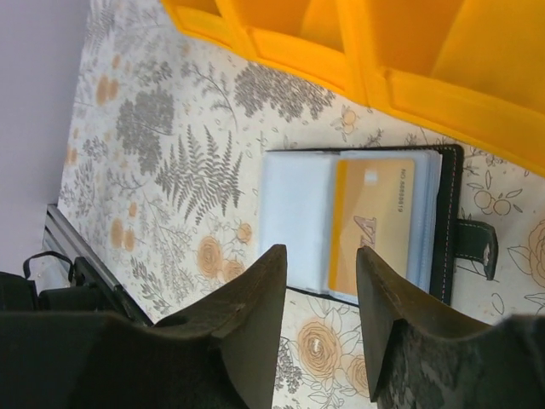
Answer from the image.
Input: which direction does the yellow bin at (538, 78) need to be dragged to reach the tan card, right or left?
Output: Left.
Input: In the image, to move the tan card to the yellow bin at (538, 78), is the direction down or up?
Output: Up.
